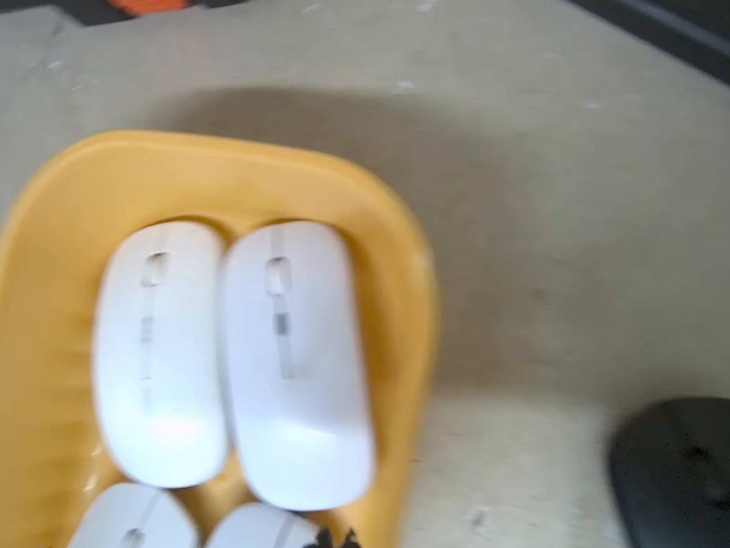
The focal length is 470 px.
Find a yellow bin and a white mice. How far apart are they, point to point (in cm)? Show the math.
Yellow bin: at (29, 468), depth ≈ 20.0 cm
White mice: at (302, 424), depth ≈ 17.7 cm
Offset in the image plane ≈ 12.0 cm
Depth offset = 20.0 − 17.7 = 2.3 cm
Straight-line distance = √(offset in the image plane² + depth offset²) = √(12.0² + 2.3²) = 12.2 cm
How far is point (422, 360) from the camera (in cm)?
13.3
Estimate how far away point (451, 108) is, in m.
0.21
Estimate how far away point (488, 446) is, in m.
0.19
